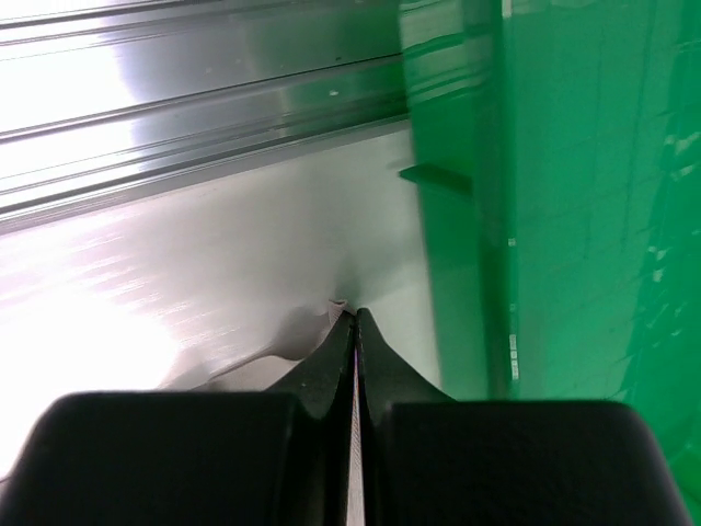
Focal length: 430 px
checking depth order, pixel (100, 278) or pixel (307, 229) nearer the camera?
A: pixel (100, 278) B: pixel (307, 229)
A
Work out which of pixel (397, 208) and pixel (274, 48) is closer to the camera.
A: pixel (397, 208) B: pixel (274, 48)
B
Give me the depth of pixel (376, 133).
A: 138 mm B: 40 mm C: 91 mm D: 60 mm
A
